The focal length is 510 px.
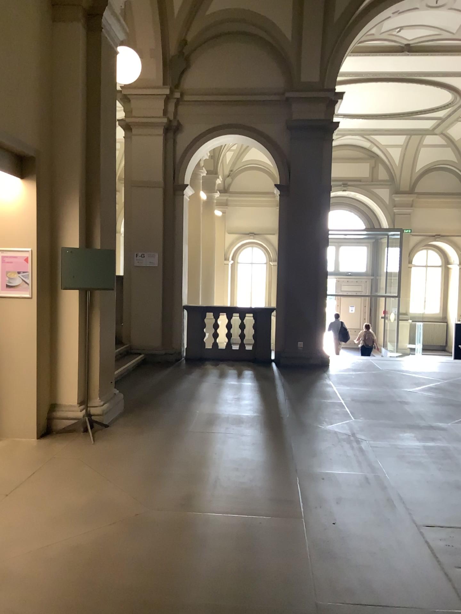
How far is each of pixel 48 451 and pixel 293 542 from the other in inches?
96.8

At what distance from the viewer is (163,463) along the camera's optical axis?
166 inches

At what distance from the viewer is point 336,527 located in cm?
319

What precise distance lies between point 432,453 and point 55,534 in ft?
10.6

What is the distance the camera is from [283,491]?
3.71m

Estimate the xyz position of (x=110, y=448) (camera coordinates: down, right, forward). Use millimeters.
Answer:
(1321, -1060, 4555)

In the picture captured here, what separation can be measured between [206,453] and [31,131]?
3.33 m

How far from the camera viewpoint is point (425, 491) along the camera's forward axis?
3.75 m

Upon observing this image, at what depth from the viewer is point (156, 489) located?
3.70 m

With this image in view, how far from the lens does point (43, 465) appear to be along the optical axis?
162 inches

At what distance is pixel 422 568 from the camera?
2.78 meters

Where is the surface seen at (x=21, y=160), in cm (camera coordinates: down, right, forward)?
(-126, -188, 462)

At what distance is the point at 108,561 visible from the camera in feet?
9.07

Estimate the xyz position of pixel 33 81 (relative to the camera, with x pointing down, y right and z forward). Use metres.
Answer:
(-2.02, -1.81, 4.73)

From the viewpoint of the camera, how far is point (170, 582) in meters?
2.57
